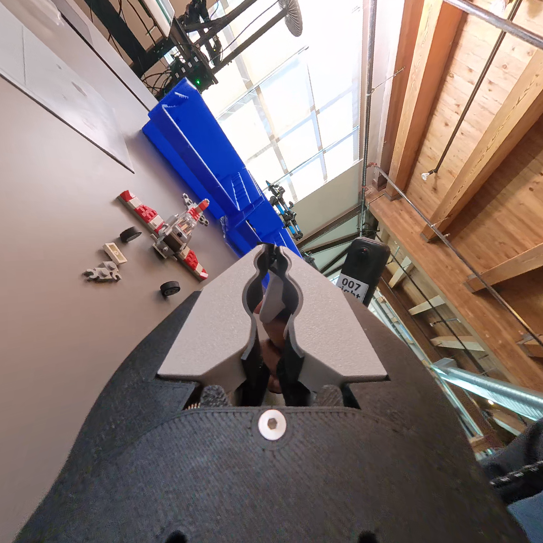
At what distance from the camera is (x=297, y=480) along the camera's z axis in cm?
4.3

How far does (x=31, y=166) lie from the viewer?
143 millimetres

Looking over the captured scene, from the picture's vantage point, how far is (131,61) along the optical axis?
177.9cm

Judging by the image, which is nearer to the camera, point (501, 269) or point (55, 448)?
point (55, 448)

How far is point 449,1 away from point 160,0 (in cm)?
228.6

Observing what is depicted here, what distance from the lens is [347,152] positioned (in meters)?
4.205

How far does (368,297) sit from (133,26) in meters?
2.483

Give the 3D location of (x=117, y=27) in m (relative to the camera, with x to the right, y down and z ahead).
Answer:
(-1.035, -1.641, 1.535)

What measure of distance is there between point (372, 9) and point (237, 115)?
1.669 metres

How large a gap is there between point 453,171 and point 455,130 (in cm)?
68.0

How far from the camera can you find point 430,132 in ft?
11.278

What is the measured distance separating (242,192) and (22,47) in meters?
0.343

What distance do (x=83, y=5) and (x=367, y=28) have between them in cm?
275.7

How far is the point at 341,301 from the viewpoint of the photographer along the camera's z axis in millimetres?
90

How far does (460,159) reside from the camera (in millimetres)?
3227

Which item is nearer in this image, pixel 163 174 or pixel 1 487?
pixel 1 487

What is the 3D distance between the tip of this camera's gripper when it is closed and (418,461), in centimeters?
12.4

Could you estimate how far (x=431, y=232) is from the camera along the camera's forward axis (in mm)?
4323

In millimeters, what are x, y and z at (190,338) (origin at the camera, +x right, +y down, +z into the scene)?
(-27, 22, 75)

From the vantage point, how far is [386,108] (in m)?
3.501

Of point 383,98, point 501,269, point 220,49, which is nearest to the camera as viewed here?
point 220,49

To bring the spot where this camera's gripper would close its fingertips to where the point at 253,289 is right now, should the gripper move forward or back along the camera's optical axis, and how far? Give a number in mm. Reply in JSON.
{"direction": "back", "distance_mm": 51}

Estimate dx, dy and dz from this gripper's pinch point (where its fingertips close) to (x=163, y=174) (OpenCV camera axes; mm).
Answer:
(-162, -129, 187)

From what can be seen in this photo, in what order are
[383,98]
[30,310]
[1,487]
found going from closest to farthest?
[1,487] < [30,310] < [383,98]

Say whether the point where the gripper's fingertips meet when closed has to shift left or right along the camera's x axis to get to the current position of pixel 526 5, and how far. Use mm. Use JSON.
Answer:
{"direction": "right", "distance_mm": 2063}

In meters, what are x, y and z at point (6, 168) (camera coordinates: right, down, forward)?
(-0.148, -0.057, 0.127)

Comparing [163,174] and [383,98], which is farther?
[383,98]
